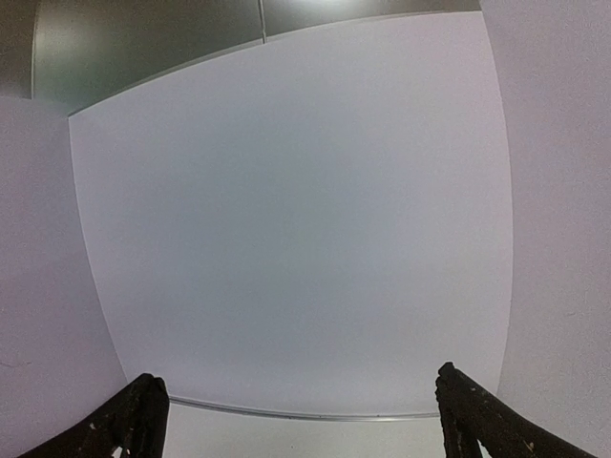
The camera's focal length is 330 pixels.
Pixel (x=283, y=279) is less than 200 centimeters from camera, true?
yes

Pixel (x=493, y=84) is less than 30 centimeters from camera, true?
no

Pixel (x=554, y=132) is less than 58 centimeters from camera, true?
yes

Pixel (x=74, y=318) is less than 50 centimeters from camera, true?
no

Pixel (x=412, y=323) is less than 50 centimeters from camera, true?
no

Pixel (x=442, y=359) is less than 150 centimeters from camera, true?
yes

